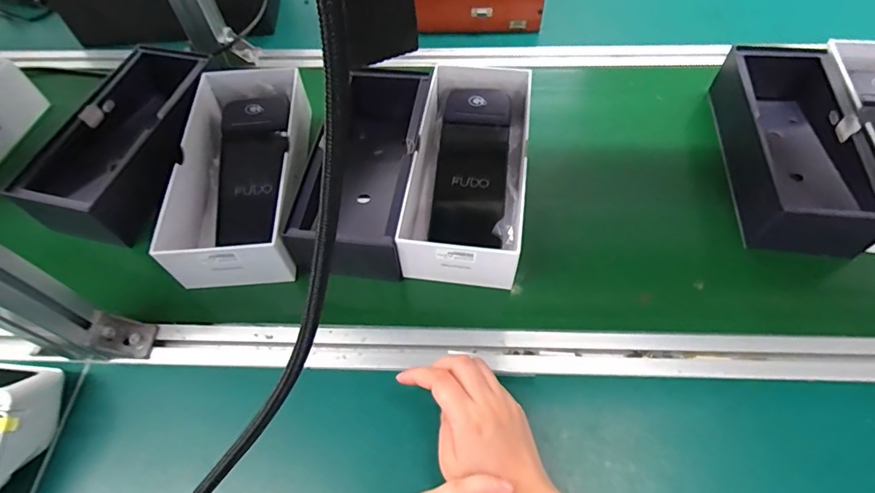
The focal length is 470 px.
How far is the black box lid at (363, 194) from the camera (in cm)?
53.9
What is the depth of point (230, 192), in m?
0.510
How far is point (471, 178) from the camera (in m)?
0.505
